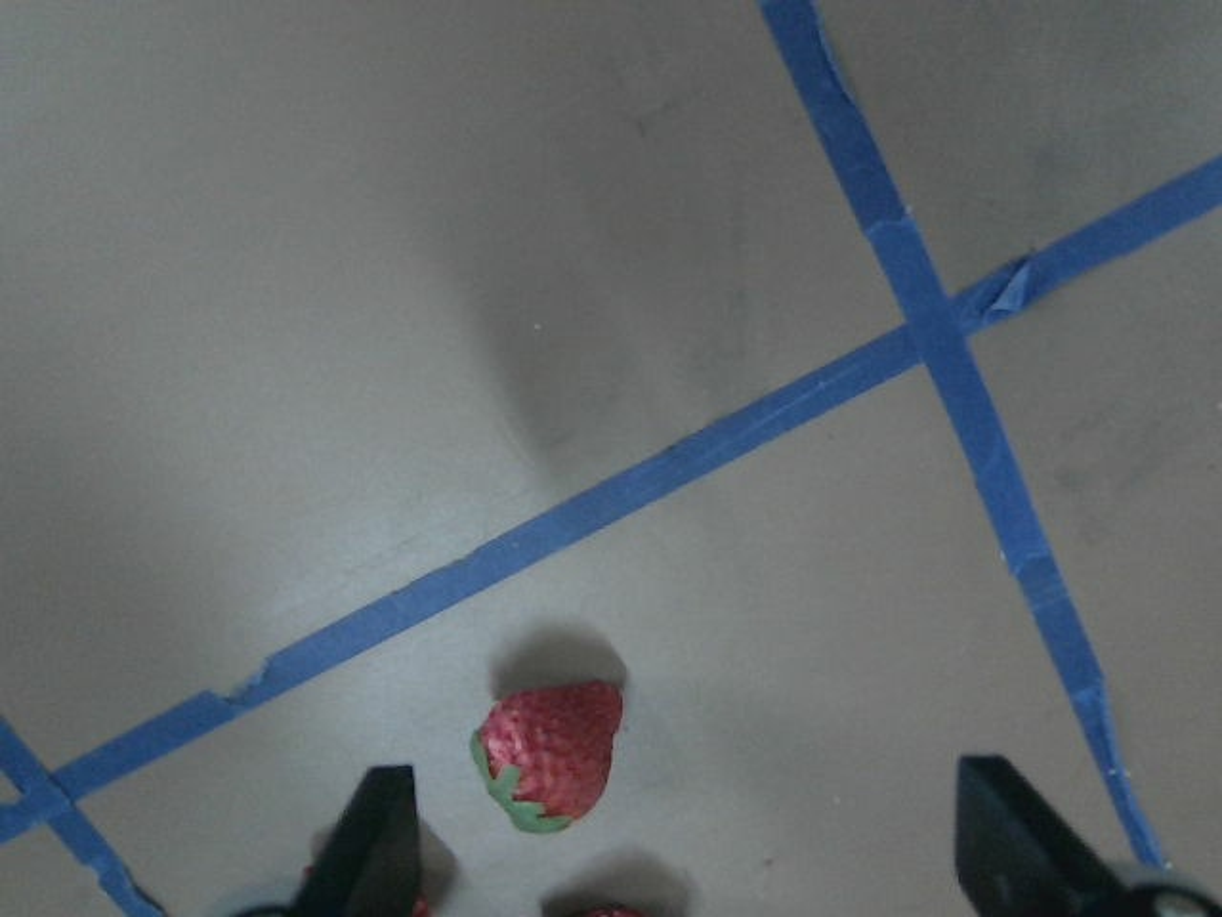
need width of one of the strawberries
Approximately 0.030 meters.
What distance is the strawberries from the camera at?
I'd estimate 0.192 meters.
